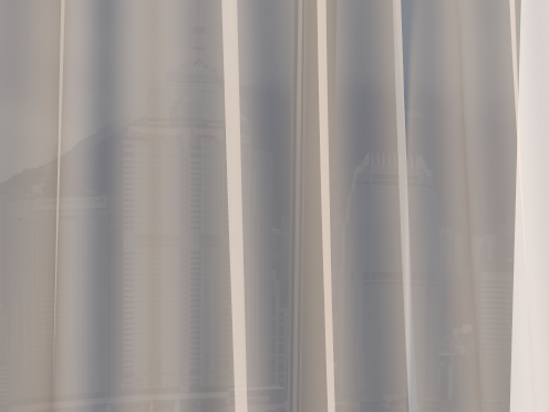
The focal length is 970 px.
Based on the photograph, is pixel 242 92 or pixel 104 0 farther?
pixel 242 92

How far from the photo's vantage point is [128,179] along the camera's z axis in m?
1.56

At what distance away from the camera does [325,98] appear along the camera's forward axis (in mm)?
1717

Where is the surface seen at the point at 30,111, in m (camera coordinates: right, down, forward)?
(-0.33, -0.13, 1.47)

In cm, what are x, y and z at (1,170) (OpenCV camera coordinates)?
(-37, -5, 147)

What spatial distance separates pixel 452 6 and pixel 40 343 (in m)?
0.98

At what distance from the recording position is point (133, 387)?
1590 millimetres

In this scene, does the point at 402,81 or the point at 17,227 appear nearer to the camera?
the point at 17,227

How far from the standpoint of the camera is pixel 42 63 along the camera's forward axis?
1467 mm

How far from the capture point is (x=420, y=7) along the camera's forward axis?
1.90m

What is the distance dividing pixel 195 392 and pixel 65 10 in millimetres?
631

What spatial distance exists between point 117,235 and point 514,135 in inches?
34.4

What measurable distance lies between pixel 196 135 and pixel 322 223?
27 cm

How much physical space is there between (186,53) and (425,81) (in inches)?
20.6

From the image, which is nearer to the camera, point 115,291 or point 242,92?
point 115,291

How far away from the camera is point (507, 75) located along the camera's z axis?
6.54 feet

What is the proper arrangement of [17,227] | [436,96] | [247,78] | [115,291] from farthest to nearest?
[436,96], [247,78], [115,291], [17,227]

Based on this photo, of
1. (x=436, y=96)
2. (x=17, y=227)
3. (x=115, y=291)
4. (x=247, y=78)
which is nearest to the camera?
(x=17, y=227)

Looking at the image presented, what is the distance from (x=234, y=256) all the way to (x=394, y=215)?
347 millimetres

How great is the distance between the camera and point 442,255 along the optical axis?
1949 millimetres

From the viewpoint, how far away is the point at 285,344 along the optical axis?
175 centimetres

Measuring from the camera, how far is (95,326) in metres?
1.60

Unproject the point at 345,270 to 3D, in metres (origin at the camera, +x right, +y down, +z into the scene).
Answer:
(0.13, 0.12, 1.88)
